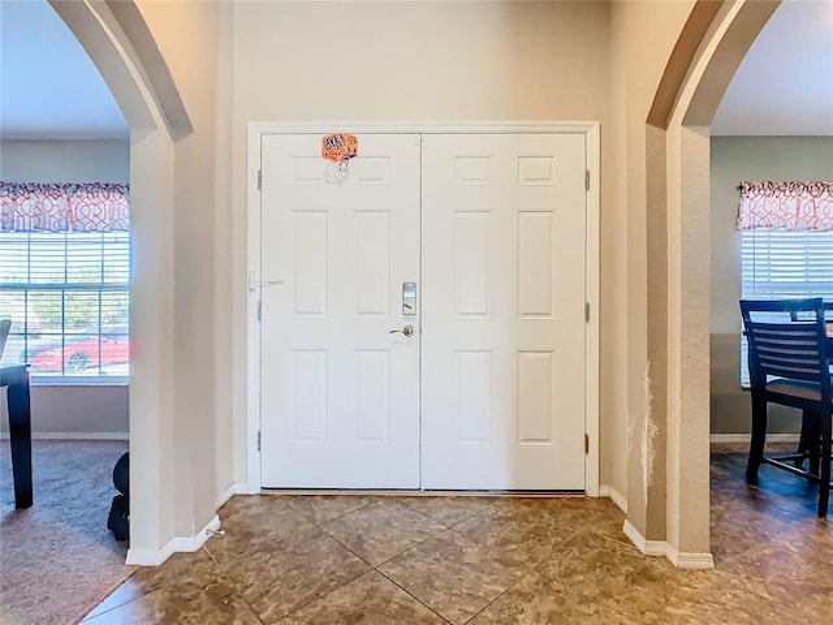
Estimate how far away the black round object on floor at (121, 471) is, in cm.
175.5
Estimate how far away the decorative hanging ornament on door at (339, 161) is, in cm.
223.2
